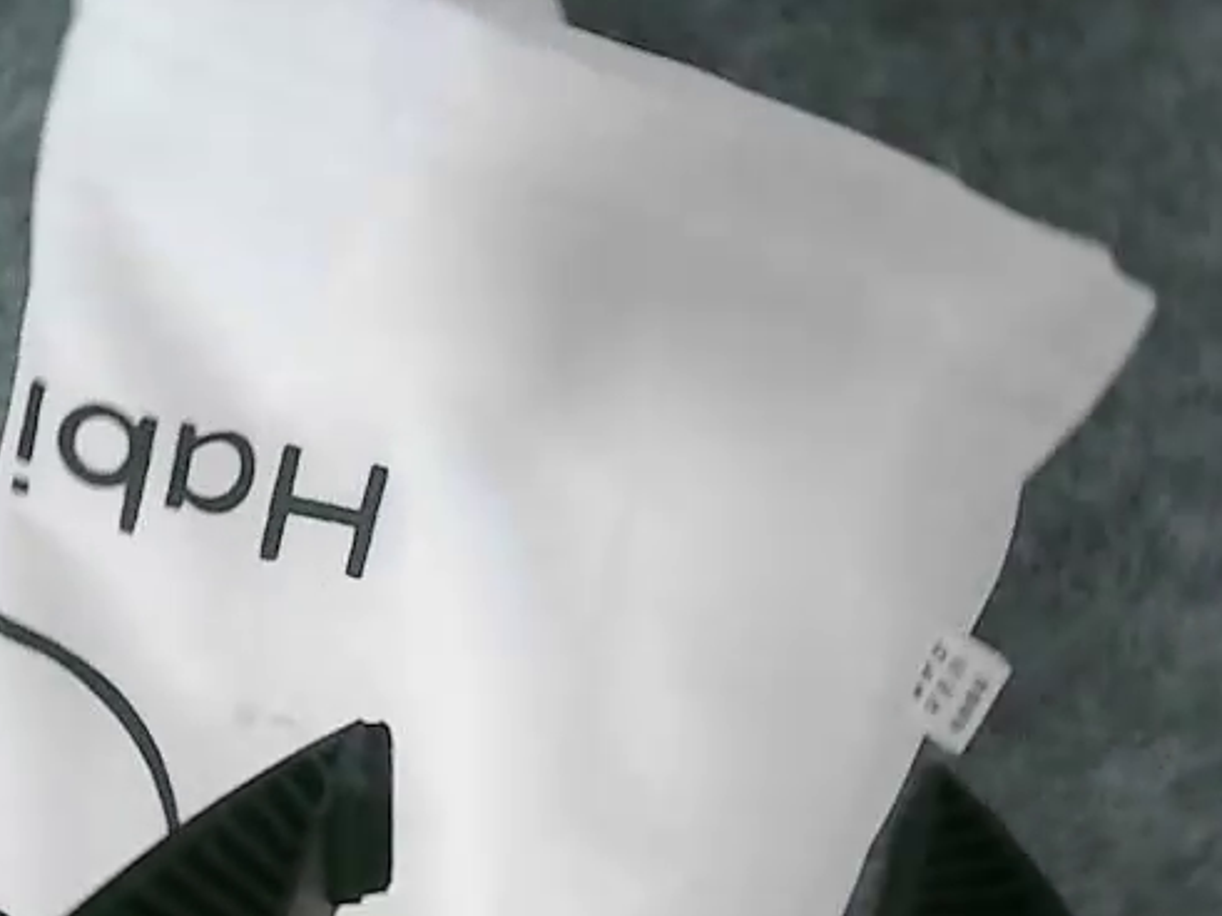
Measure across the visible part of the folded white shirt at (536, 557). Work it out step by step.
Actual span ≈ 15.7 cm
Endpoints: (4, 432), (929, 650)
Apparent span = √((929 - 4)² + (650 - 432)²) = 950 px
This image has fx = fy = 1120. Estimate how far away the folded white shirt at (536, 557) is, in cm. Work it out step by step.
Distance from the camera = focal length × actual span / apparent span = 1120 × 15.7 / 950 = 18.5 cm
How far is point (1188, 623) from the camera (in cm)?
18.5
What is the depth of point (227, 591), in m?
0.19
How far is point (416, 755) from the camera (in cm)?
19.6
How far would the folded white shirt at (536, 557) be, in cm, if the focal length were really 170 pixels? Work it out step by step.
Distance from the camera = focal length × actual span / apparent span = 170 × 15.7 / 950 = 2.8 cm
